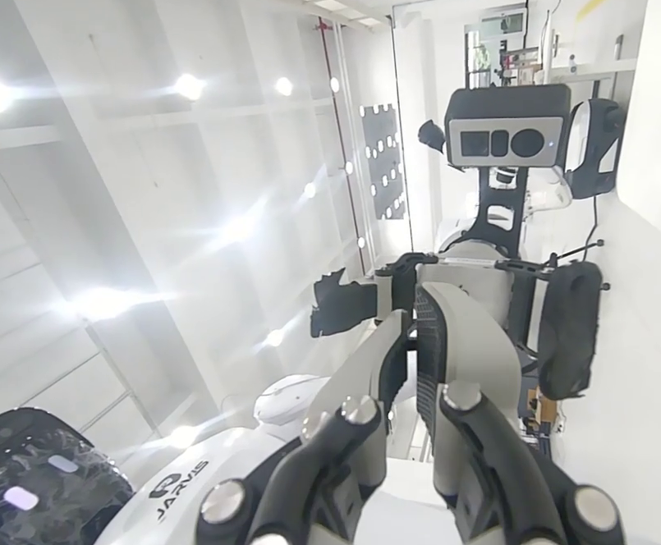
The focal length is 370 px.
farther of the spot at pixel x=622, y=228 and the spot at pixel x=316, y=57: the spot at pixel x=316, y=57
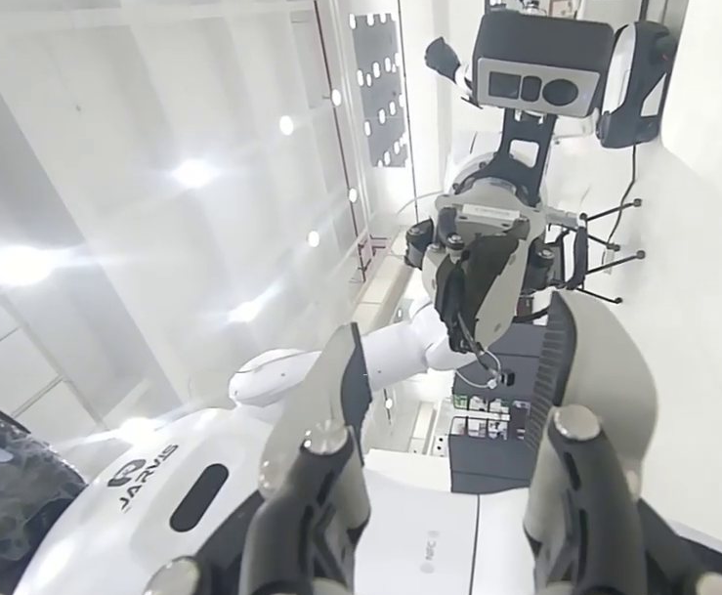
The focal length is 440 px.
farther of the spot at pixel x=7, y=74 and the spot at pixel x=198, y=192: the spot at pixel x=198, y=192
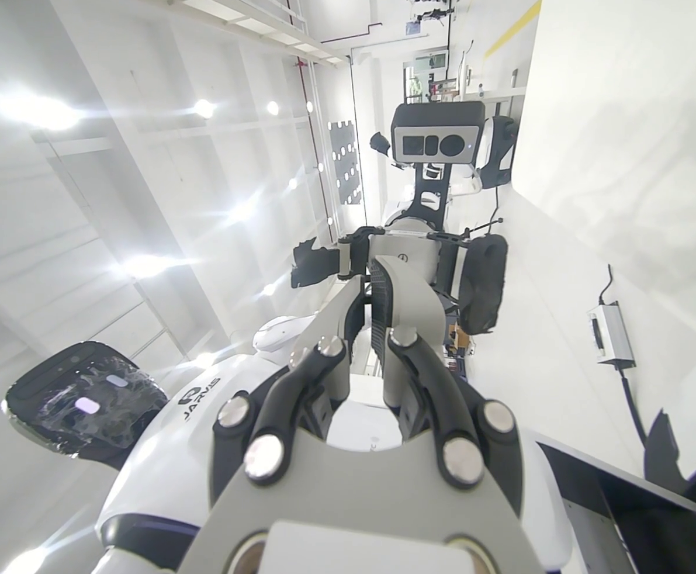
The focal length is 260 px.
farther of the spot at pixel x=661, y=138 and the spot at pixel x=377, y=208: the spot at pixel x=377, y=208
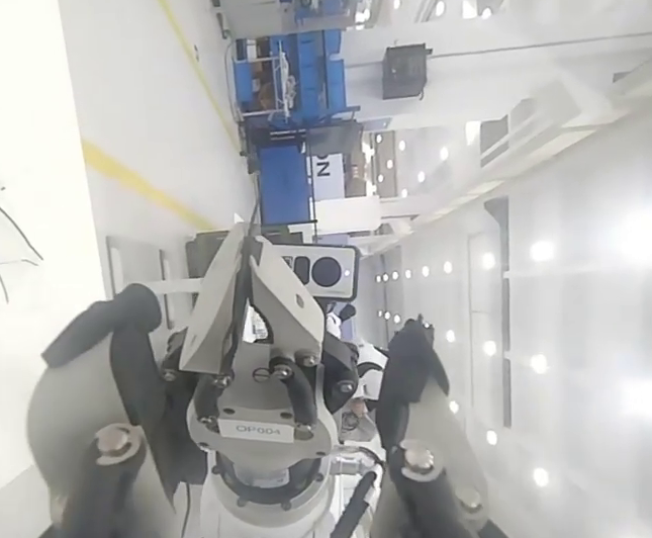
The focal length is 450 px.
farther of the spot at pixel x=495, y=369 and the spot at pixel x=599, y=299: the spot at pixel x=495, y=369
